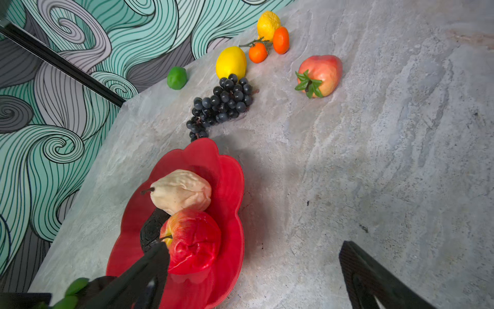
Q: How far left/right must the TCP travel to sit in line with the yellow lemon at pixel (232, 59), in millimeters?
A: The arm's lateral step to align the jaws with the yellow lemon at pixel (232, 59) is 45 millimeters to the left.
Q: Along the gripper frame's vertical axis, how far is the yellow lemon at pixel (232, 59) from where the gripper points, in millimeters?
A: The gripper's vertical error to the yellow lemon at pixel (232, 59), expressed in its own frame, is 89 millimeters up.
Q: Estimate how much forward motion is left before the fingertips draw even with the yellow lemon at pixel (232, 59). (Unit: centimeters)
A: The approach-axis offset between the TCP and the yellow lemon at pixel (232, 59) is 35.2 centimeters.
